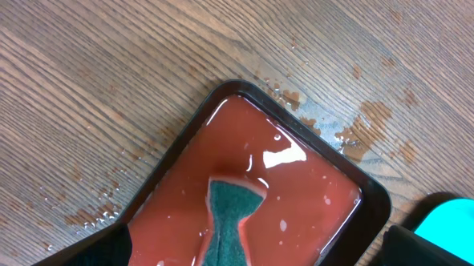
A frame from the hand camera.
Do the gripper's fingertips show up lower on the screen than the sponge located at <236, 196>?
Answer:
Yes.
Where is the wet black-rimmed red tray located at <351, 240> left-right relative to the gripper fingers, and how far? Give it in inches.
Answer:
My estimate is 4 in to the right.
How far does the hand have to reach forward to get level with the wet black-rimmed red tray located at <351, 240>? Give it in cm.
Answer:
12 cm or so.
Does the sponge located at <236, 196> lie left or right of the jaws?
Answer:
Pretty sure it's left.
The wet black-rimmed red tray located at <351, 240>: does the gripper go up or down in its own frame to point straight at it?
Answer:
It's down.
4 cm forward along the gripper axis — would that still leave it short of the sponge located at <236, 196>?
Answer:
yes
